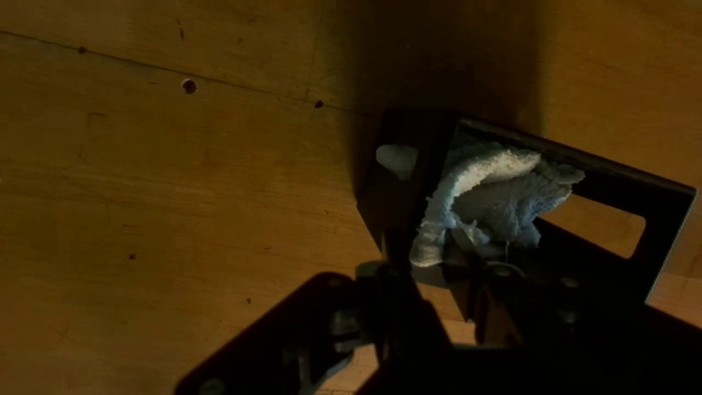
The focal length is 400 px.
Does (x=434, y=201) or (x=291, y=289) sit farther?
(x=291, y=289)

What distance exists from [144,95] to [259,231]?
12.4cm

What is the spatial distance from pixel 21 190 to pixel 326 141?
216 millimetres

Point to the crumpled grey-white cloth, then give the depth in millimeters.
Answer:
[493,203], 235 millimeters

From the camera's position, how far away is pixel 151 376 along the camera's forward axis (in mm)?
328

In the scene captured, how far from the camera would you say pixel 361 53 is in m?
0.288

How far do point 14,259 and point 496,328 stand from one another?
0.338 m

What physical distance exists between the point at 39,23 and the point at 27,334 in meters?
0.227

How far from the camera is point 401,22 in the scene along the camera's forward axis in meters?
0.286

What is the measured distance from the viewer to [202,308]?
0.320m

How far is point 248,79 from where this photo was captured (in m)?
0.283

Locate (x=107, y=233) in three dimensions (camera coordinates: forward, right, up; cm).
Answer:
(29.6, -18.0, -2.5)

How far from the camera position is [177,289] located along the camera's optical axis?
0.314 m

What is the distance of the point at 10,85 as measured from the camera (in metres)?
0.266

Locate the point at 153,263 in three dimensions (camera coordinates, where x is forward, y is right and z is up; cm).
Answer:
(30.6, -15.1, -4.9)

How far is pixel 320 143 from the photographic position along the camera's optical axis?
300 mm

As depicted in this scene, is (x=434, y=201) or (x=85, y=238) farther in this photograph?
(x=85, y=238)

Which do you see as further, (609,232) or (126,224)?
(609,232)
